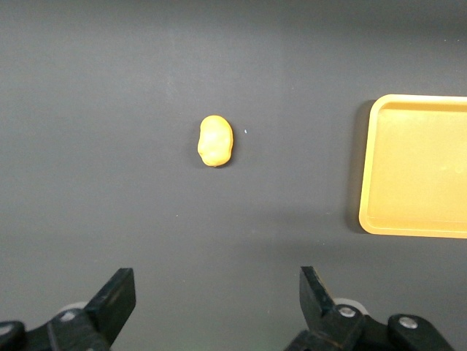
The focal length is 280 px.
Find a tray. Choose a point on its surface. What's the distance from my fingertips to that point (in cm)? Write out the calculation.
Where the fingertips would meet: at (218, 285), depth ≈ 16.4 cm
Tray: at (414, 189), depth ≈ 55.5 cm
Forward = object depth - fingertip depth = 55.5 - 16.4 = 39.1 cm
Right of the fingertips ≈ 36.3 cm
Down from the fingertips ≈ -4.0 cm
Straight-line distance = sqrt(forward^2 + right^2 + down^2) = sqrt(39.1^2 + 36.3^2 + (-4.0)^2) = 53.5 cm
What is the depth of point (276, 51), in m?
0.53
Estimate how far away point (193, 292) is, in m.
0.61
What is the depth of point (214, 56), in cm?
53.3
